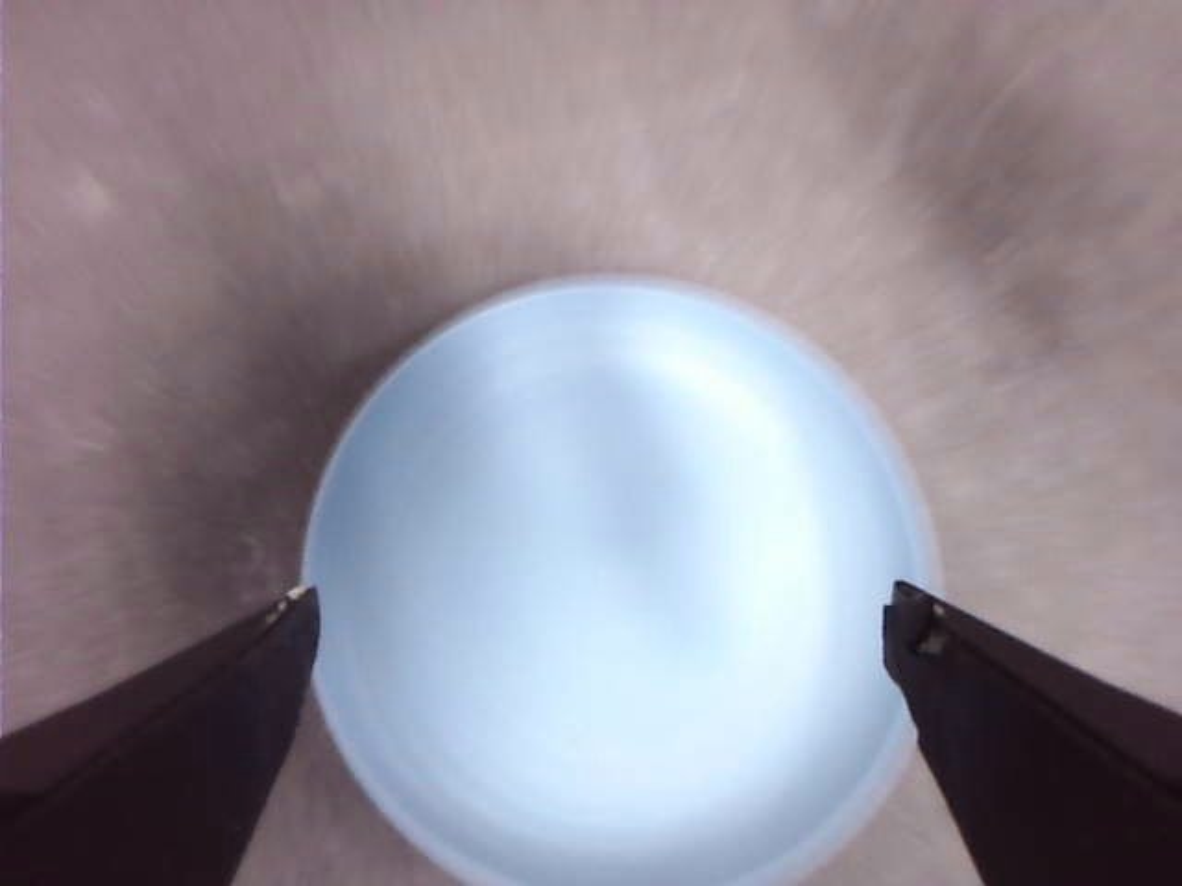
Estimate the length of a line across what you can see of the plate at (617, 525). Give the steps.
Actual span ≈ 20.7 cm
Opposite edges: (305, 581), (935, 581)
Span in pixels = 935 − 305 = 630 px
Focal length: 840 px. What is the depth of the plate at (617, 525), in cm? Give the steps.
Distance from the camera = focal length × actual span / span in pixels = 840 × 20.7 / 630 = 27.6 cm
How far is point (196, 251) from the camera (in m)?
0.30
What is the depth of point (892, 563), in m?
0.29
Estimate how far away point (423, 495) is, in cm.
28.1
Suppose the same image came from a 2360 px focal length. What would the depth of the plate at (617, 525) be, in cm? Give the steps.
Distance from the camera = focal length × actual span / span in pixels = 2360 × 20.7 / 630 = 77.5 cm
